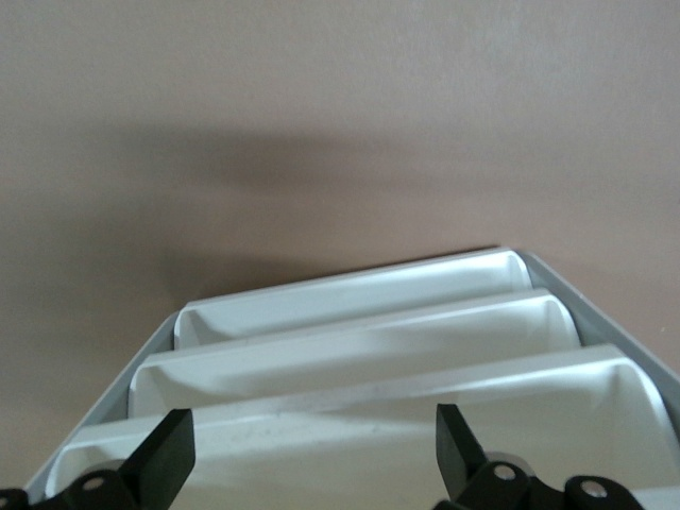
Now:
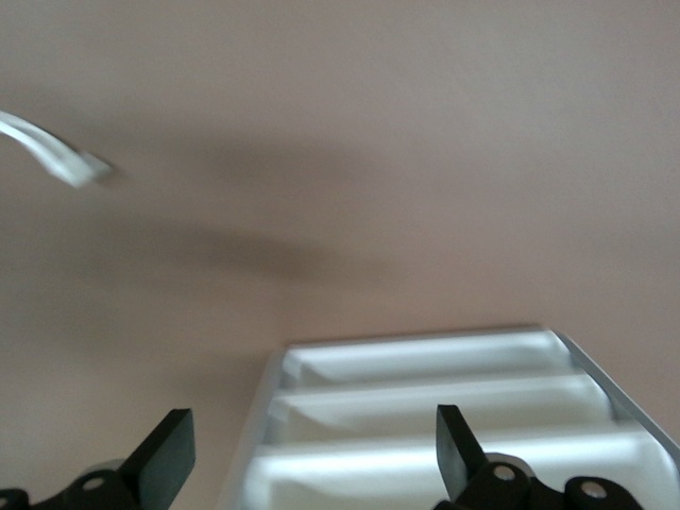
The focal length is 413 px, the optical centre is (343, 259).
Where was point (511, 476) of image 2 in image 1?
on the gripper
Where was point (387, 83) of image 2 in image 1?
out of view
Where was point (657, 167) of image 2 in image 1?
out of view
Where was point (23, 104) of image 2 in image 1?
out of view
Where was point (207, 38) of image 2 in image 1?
out of view
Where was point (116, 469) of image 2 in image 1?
on the gripper
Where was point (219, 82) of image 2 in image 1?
out of view
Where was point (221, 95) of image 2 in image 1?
out of view
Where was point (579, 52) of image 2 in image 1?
out of view
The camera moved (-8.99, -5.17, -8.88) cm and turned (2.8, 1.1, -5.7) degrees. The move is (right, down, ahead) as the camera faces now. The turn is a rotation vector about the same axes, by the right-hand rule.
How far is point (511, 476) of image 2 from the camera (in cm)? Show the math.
Match in image 1: it moves with the camera, so can't triangulate
Depth by eye: about 10.1 cm
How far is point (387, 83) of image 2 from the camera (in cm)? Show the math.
Match in image 1: out of view, so can't triangulate
Depth by eye: about 32.9 cm
